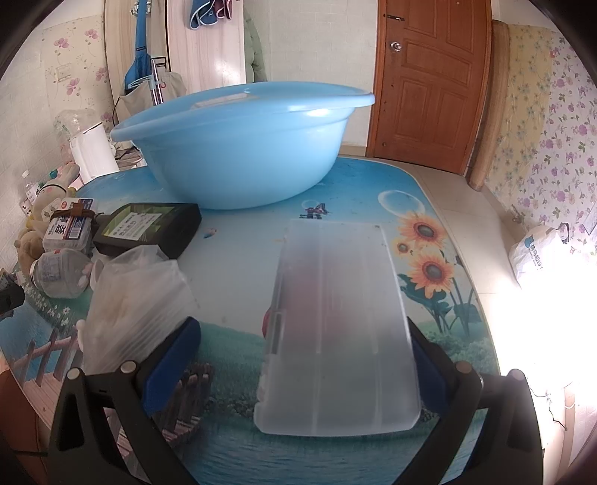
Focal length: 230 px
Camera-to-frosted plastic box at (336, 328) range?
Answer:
Approx. 10.0 cm
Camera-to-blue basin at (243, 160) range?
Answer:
Approx. 14.1 cm
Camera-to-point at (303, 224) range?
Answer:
Approx. 17.6 cm
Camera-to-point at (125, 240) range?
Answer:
Approx. 13.5 cm
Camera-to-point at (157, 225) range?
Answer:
Approx. 14.1 cm
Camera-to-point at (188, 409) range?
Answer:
Approx. 8.2 cm
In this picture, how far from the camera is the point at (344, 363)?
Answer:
Approx. 8.6 cm
